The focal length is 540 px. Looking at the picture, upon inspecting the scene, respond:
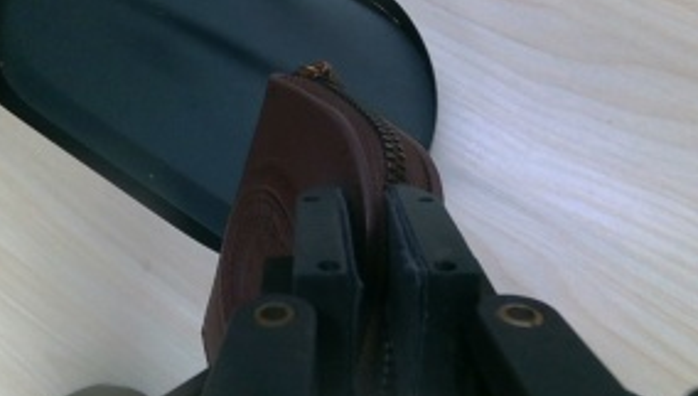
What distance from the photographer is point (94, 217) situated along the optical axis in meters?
0.302

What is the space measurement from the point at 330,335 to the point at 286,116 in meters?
0.087

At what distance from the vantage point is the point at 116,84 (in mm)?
303

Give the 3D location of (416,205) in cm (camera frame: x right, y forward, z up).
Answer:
(1.3, 10.5, -0.1)

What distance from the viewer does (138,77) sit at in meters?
0.300

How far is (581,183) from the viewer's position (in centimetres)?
26.3

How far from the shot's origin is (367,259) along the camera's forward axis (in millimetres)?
111

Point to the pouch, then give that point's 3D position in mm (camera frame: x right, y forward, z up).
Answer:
[288, 166], at (-17, 151, 9)

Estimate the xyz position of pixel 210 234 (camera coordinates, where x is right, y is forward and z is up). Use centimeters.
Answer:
(-7.6, 28.9, -2.0)

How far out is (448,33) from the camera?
0.905 feet

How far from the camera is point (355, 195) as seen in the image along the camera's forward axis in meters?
0.127

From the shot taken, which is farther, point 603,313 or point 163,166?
point 163,166

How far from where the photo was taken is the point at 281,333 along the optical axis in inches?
2.65

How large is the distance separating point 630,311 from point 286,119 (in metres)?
0.198

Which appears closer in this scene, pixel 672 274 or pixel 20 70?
pixel 672 274

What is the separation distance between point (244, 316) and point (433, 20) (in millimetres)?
239

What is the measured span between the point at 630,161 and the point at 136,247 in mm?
260

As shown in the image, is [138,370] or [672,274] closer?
[672,274]
